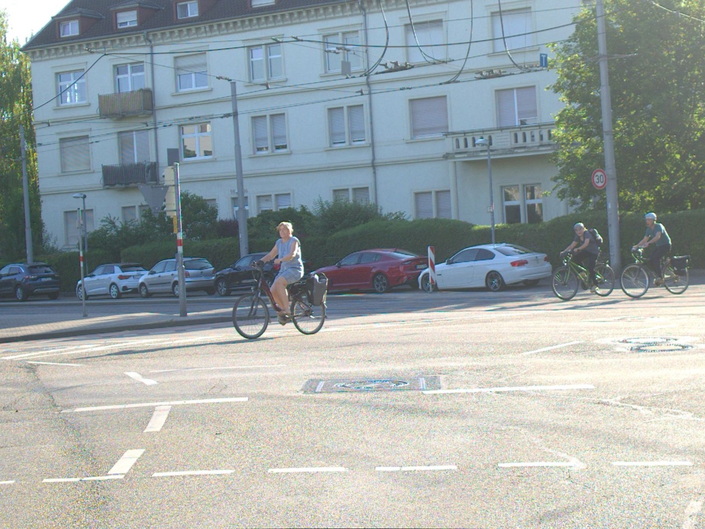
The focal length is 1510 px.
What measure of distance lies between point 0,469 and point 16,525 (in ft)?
7.07

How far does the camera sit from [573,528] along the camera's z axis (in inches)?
300

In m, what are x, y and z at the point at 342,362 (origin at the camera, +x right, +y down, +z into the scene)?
(-0.11, 1.09, 16.97)

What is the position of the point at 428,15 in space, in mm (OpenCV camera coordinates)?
(3521, -11519, 70328)

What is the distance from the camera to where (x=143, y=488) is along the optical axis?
9.02m

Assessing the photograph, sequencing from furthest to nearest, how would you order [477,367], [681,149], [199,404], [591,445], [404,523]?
[681,149] > [477,367] > [199,404] > [591,445] > [404,523]

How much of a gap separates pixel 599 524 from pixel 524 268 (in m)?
36.8

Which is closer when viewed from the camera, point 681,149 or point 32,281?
point 681,149

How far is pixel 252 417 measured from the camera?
12166mm

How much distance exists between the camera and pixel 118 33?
79258 millimetres

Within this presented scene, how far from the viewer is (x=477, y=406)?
1232 centimetres

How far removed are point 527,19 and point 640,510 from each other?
61.7 meters

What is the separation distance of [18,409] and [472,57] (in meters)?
57.1

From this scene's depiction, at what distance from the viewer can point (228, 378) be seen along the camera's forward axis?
15190mm

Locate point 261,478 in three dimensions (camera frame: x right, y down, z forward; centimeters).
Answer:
(-56, 130, 920)

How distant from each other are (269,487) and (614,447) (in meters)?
2.60

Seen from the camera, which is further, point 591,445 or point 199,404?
point 199,404

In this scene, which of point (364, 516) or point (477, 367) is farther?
point (477, 367)

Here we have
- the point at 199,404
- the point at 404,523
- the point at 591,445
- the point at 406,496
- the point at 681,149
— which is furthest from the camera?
the point at 681,149

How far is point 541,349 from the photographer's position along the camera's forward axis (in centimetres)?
1730

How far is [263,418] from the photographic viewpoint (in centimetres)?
1208

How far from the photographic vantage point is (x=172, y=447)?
10646 mm

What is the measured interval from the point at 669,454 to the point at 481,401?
297 centimetres
